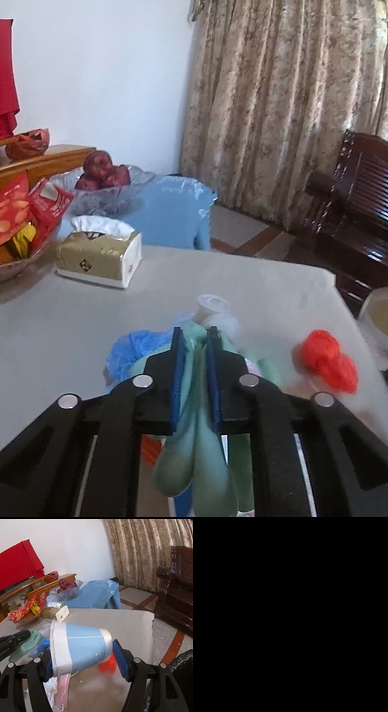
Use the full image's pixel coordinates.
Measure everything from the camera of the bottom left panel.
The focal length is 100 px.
### which is nearer, pixel column 35, row 560 or the desk at column 134, row 625
Use a full sentence.
Of the two, pixel column 35, row 560 and the desk at column 134, row 625, the one nearest the camera is the desk at column 134, row 625.

### Does the blue-and-white paper cup at column 81, row 648 or pixel column 41, row 596 sit farther from the camera? Use a full sentence.
Ranking the blue-and-white paper cup at column 81, row 648 and pixel column 41, row 596 by depth, the farther comes out as pixel column 41, row 596.

### Range to pixel column 85, row 584, in millimetres? Use a full sentence.
From the lens, pixel column 85, row 584 is about 906 millimeters away.

### Which of pixel column 57, row 544 and pixel column 86, row 688 is the camera farther from? Use a full sentence.
When pixel column 57, row 544 and pixel column 86, row 688 are compared by camera distance, the farther is pixel column 57, row 544.

